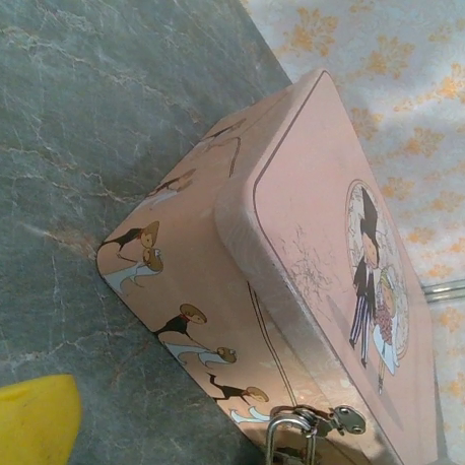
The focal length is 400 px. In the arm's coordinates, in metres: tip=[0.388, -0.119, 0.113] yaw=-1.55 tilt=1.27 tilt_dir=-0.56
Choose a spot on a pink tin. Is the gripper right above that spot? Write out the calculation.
Pink tin: pixel (262, 261)
Going straight down, the gripper lands at: (27, 410)
Offset right in the picture: about 0.024 m
Offset up in the picture: about 0.048 m
Picture right, in the arm's axes = (cos(yaw), sin(yaw)) = (cos(-1.55), sin(-1.55)) = (0.021, -1.000)
Picture up, in the arm's axes = (-sin(yaw), cos(yaw)) = (1.000, 0.021)
Move = offset right * picture right + offset up * picture up = 0.024 * (0.021, -1.000) + 0.048 * (1.000, 0.021) = (0.049, -0.023) m
Target = tip + move = (0.388, -0.119) + (0.049, -0.023) = (0.437, -0.142) m
Distance to move = sqrt(0.049^2 + (-0.023)^2) = 0.054 m
Lined up (within 0.02 m)? 0.054 >= 0.02, so no
